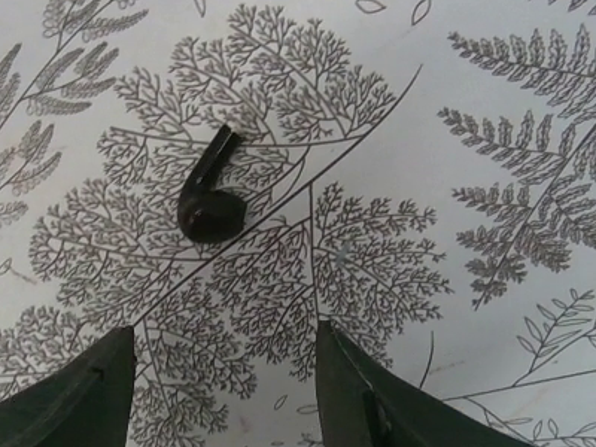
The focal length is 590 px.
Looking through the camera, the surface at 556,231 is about 0.163m away.
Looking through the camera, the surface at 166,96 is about 0.153m away.
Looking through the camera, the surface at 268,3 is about 0.149m away.
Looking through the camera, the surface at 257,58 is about 0.151m away.
